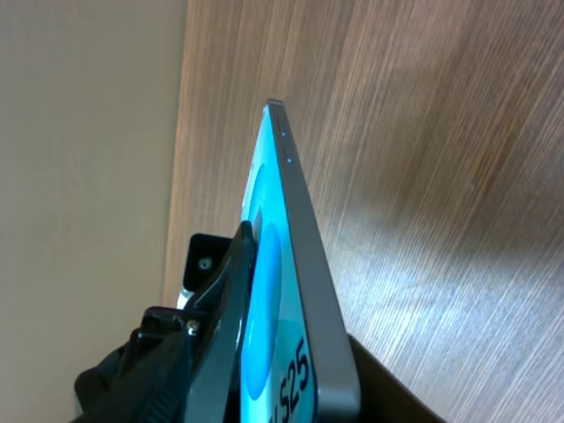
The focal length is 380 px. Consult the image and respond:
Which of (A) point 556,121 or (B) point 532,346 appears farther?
(B) point 532,346

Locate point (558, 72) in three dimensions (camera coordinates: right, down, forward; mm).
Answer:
(180, -91, 256)

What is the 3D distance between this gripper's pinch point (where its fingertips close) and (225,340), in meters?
0.047

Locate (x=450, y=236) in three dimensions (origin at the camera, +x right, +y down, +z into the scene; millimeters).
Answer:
(140, 21, 325)

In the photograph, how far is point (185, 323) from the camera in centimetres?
18.0

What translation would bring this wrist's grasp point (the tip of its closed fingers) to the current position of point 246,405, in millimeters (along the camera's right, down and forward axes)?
(-7, 30, 32)

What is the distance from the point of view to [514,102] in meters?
0.275

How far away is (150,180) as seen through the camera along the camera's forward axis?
548 millimetres

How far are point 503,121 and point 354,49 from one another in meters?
0.137

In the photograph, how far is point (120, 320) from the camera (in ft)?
2.053

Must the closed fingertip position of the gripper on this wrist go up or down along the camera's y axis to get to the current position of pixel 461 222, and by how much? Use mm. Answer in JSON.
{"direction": "up", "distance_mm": 26}

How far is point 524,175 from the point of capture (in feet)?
0.922

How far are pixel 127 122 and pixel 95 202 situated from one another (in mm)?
115

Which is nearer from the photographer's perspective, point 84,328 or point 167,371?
point 167,371

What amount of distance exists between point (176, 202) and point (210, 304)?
43.2 cm

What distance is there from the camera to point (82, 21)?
0.389m

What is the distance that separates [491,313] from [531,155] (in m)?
0.129

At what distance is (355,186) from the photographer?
1.225ft

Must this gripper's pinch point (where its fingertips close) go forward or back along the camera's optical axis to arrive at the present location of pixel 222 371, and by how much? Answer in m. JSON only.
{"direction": "forward", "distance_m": 0.043}

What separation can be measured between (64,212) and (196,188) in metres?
0.174

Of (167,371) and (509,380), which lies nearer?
(167,371)

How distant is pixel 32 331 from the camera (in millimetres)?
505

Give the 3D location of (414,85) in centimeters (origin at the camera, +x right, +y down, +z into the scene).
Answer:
(10.7, -10.3, 31.5)

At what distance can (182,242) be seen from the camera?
1.964 ft

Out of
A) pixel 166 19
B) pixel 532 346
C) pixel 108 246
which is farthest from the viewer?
pixel 108 246

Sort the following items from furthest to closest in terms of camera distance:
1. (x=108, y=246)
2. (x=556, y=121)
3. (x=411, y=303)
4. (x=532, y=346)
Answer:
(x=108, y=246) > (x=411, y=303) > (x=532, y=346) > (x=556, y=121)

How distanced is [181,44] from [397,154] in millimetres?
324
